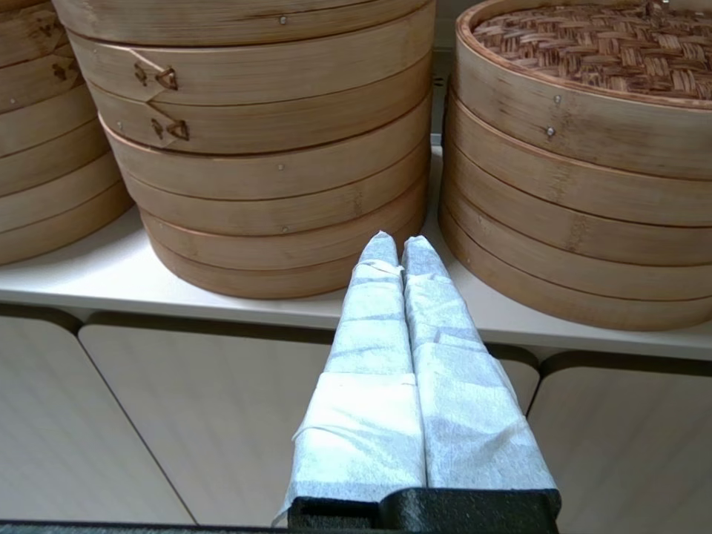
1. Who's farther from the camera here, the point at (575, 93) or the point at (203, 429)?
The point at (203, 429).
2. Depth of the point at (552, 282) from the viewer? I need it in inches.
13.4 inches.
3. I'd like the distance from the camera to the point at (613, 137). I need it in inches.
10.4 inches.
